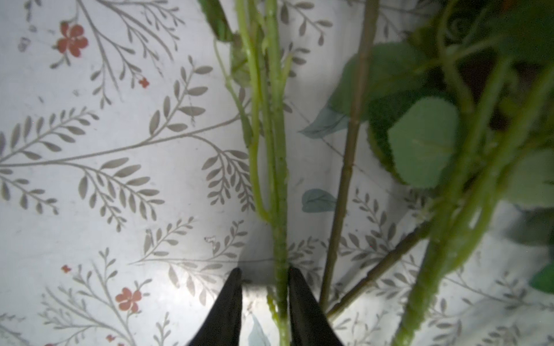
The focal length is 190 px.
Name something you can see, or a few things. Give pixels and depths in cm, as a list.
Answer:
- stem [279, 179]: 8.7 cm

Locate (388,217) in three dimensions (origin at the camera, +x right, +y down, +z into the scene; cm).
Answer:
(5.9, 2.2, 9.3)

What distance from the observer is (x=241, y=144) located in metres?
0.088

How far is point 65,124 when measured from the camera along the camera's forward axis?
0.280 ft

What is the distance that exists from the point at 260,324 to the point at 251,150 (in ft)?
0.275

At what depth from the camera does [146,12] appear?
0.080m

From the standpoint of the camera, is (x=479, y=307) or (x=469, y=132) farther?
(x=479, y=307)

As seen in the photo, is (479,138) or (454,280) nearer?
(479,138)

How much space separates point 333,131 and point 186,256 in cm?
8.9

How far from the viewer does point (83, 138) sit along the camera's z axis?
0.086 metres

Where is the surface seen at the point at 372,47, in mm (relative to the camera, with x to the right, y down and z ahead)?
(45, -48, 83)

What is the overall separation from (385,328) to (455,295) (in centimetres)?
3.9

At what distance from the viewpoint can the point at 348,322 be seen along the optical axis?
10.0 centimetres

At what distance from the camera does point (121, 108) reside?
0.279ft

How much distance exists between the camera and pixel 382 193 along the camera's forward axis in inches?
3.61

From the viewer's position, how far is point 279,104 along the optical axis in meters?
0.081
